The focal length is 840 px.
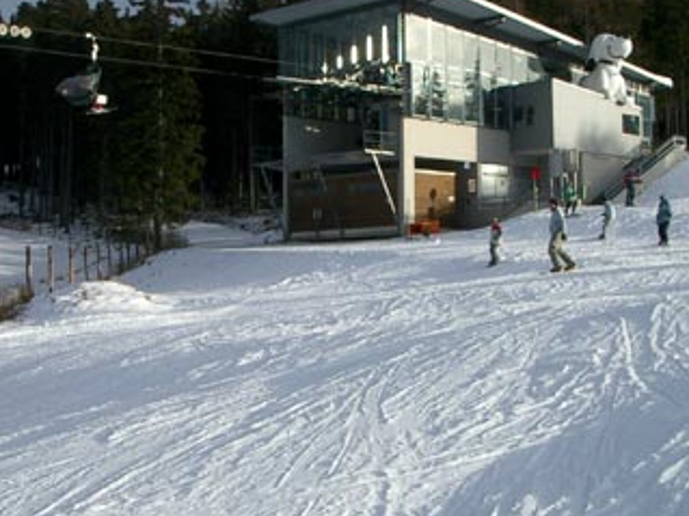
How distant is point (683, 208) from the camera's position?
89.2ft

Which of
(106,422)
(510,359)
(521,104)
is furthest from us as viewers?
(521,104)

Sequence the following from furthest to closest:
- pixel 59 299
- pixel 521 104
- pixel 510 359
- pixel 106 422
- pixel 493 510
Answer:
1. pixel 521 104
2. pixel 59 299
3. pixel 510 359
4. pixel 106 422
5. pixel 493 510

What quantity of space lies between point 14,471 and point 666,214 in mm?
17990

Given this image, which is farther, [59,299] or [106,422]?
[59,299]

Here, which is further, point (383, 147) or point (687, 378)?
point (383, 147)

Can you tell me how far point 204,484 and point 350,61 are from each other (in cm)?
2871

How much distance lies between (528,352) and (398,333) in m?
2.54

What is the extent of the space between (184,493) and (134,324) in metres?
9.08

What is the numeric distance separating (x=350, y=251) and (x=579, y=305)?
470 inches

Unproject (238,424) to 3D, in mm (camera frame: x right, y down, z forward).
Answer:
(-1061, 1640, 8392)

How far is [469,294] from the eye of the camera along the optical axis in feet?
52.9

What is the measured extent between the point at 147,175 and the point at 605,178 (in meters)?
22.6

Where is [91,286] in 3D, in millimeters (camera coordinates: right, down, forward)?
(-5477, 602, 17904)

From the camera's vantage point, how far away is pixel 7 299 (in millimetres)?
20099

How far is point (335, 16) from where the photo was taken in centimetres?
3413

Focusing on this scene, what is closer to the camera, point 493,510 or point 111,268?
point 493,510

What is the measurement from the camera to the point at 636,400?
329 inches

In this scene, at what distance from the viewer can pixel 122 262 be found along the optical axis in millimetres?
30452

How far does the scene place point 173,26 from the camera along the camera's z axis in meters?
39.0

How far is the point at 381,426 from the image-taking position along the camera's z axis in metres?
8.12

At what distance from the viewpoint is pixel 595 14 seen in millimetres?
57139

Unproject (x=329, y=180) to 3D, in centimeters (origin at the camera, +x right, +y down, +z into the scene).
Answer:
(-66, -318, 3416)
